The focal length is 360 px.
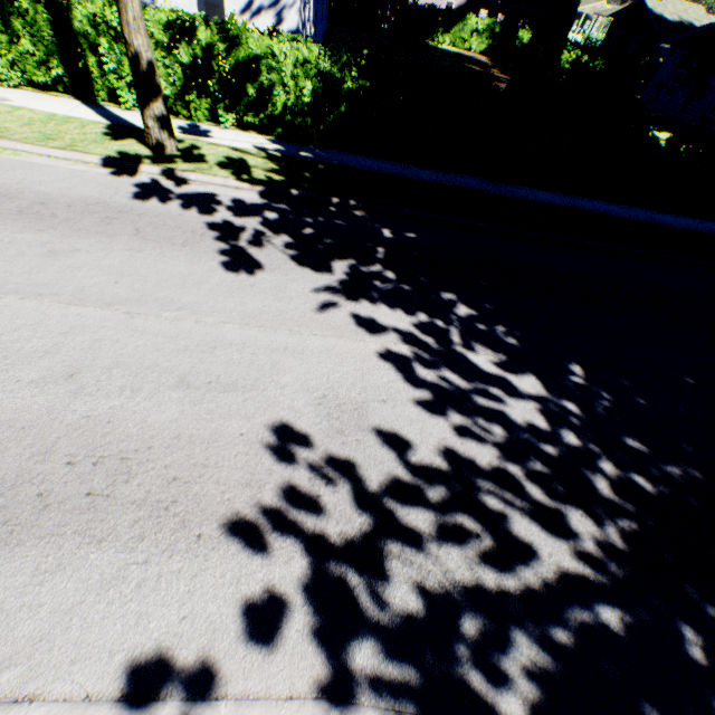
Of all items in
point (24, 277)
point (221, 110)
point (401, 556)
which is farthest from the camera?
point (221, 110)

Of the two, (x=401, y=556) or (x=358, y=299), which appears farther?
(x=358, y=299)

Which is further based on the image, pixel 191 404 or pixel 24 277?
pixel 24 277

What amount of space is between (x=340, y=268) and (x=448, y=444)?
3.84 m

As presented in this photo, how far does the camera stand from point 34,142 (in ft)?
25.2

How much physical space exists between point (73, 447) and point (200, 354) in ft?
5.58

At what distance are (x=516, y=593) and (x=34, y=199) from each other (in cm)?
960

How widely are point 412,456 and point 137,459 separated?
3.07 meters

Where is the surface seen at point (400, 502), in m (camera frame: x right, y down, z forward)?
(0.48, 1.61, 3.98)

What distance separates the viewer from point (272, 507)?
12.2 feet

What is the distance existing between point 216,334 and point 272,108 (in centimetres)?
802

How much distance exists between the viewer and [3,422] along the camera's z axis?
381 cm

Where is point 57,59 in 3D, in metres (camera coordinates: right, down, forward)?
(-7.62, -7.56, 9.08)

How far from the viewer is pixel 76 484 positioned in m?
3.55

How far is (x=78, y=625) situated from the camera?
2.88m

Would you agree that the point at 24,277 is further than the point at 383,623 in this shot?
Yes

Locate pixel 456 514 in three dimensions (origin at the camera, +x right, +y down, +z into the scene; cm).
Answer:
(110, 175, 399)

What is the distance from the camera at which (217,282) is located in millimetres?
5891

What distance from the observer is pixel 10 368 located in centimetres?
424

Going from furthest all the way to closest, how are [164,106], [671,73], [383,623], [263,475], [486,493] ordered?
[671,73] → [164,106] → [486,493] → [263,475] → [383,623]

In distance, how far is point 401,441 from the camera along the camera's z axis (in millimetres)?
4496

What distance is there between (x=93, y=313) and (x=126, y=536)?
3.22m

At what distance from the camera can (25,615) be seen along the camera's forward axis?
287 cm
